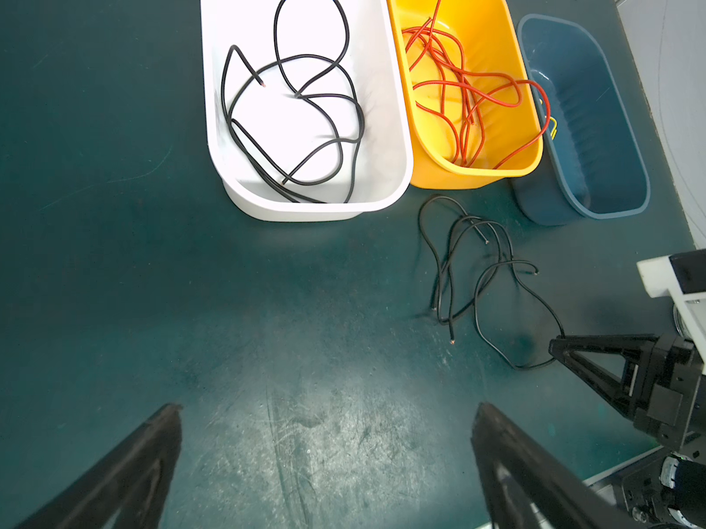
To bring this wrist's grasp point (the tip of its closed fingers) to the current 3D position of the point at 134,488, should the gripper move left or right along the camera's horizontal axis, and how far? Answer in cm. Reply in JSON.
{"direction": "left", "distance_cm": 4.4}

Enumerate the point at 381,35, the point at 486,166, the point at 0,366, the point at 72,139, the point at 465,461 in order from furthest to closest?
the point at 486,166 → the point at 465,461 → the point at 381,35 → the point at 72,139 → the point at 0,366

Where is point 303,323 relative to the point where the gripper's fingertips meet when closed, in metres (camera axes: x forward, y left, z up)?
(0.164, 0.035, 0.000)

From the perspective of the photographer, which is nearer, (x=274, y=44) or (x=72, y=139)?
(x=72, y=139)

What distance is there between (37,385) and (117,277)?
3.11 inches

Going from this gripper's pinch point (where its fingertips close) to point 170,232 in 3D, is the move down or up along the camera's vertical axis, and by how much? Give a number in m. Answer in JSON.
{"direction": "up", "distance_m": 0.072}

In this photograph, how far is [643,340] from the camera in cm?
29.8

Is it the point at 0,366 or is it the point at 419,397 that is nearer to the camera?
the point at 0,366

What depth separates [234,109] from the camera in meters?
0.262

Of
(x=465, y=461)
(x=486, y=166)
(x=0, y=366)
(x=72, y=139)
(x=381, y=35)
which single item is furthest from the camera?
(x=486, y=166)

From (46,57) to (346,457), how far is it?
39.2cm

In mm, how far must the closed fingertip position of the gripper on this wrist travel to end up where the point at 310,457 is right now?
180

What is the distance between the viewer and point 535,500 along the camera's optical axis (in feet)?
0.245

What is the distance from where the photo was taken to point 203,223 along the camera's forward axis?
238 mm

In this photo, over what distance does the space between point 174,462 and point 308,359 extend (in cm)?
16.9

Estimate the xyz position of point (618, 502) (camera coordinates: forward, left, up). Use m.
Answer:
(0.370, -0.297, -0.251)

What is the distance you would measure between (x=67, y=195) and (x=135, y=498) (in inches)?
9.03

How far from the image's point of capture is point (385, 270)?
0.302 m

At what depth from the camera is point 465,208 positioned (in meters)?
0.362

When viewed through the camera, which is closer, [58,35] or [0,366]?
[0,366]

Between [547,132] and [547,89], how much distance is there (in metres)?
0.183

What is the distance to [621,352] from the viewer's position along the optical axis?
297mm

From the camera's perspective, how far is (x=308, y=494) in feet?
0.781

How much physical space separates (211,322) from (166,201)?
0.330 feet

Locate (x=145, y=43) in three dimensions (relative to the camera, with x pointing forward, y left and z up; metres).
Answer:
(0.241, 0.186, 0.185)

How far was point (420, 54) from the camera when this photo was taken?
1.170ft

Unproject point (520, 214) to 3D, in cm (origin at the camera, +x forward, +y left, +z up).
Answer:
(39.7, -21.0, 6.0)
